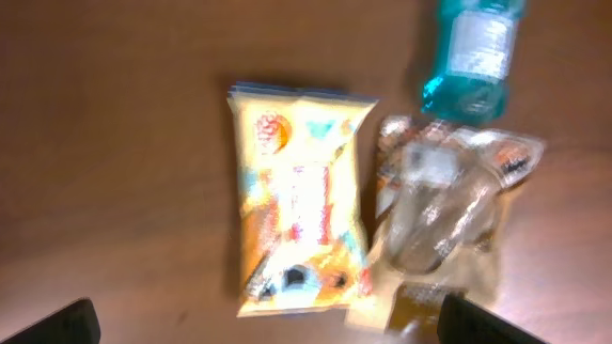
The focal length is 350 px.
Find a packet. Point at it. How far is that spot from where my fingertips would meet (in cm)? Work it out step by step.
Where the fingertips would meet: at (267, 316), depth ≈ 9.5 cm
Packet: at (297, 124), depth ≈ 31.7 cm
Forward = object depth - fingertip depth = 31.7 - 9.5 = 22.2 cm
Right of the fingertips ≈ 2.5 cm
Down from the fingertips ≈ -9.6 cm
Straight-line distance = sqrt(forward^2 + right^2 + down^2) = sqrt(22.2^2 + 2.5^2 + (-9.6)^2) = 24.3 cm
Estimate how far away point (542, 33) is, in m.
0.380
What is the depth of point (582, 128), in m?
0.397
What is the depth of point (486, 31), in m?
0.332
